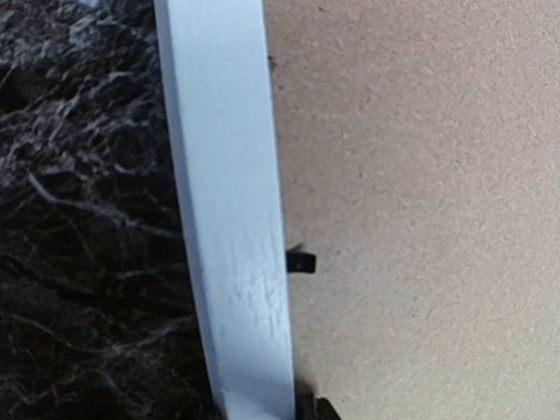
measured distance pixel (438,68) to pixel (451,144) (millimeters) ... 17
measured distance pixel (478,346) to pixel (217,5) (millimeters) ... 116
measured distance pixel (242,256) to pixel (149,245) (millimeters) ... 20
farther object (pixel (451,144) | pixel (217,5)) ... pixel (451,144)
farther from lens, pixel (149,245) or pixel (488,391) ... pixel (488,391)
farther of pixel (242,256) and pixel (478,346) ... pixel (478,346)
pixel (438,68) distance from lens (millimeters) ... 89
